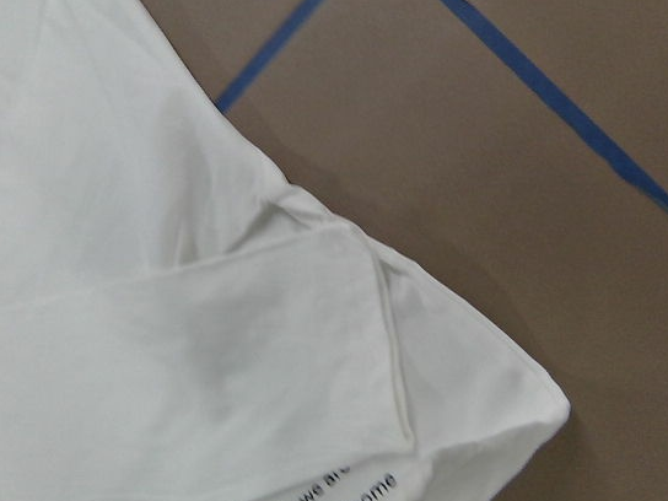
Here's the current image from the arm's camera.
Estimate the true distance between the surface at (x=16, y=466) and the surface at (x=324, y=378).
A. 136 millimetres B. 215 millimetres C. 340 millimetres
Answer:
B
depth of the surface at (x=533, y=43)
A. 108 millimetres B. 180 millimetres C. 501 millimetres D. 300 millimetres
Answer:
D
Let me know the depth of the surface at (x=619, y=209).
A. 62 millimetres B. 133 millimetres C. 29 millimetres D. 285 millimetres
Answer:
D
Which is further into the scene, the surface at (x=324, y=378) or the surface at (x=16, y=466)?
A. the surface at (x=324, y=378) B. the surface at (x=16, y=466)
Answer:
B
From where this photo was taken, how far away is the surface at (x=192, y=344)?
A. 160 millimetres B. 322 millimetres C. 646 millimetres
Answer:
B
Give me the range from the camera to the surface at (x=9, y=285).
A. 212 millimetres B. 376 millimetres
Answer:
B
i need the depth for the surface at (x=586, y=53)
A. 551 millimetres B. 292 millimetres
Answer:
B
